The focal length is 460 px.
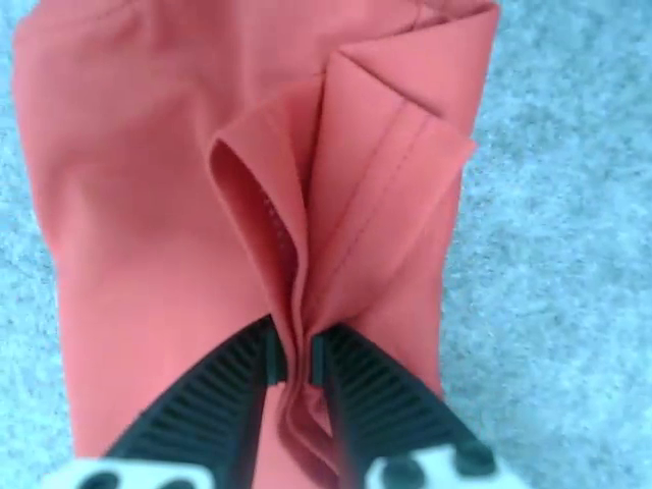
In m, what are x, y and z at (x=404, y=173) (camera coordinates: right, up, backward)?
(0.022, 0.019, -0.125)

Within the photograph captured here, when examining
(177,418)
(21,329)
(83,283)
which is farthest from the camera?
(21,329)

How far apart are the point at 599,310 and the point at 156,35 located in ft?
0.516

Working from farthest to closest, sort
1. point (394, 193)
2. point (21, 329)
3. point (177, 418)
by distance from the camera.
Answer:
point (21, 329), point (394, 193), point (177, 418)

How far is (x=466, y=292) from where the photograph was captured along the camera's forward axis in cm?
14.9

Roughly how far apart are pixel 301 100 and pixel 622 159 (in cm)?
9.5

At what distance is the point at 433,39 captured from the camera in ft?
0.398

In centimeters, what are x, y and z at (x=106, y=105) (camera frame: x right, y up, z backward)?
(-6.5, 4.2, -13.8)

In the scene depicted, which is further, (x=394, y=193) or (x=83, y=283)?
(x=83, y=283)

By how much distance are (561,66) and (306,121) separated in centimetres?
7.4

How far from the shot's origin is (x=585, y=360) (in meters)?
0.148

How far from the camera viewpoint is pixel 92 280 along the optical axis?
5.87 inches

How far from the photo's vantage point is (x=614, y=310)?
14.3 centimetres

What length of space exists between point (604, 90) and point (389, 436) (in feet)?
0.374

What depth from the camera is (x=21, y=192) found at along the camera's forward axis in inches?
6.52

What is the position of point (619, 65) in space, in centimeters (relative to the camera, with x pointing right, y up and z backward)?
(8.3, 5.0, -12.9)

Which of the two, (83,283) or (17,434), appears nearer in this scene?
(83,283)

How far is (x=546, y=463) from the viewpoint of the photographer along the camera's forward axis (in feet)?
0.516

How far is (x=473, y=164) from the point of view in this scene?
141 millimetres

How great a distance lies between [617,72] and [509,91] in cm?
2.9

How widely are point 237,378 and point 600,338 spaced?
0.378ft

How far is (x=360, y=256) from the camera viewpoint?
12.8 cm

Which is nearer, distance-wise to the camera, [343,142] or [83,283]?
[343,142]
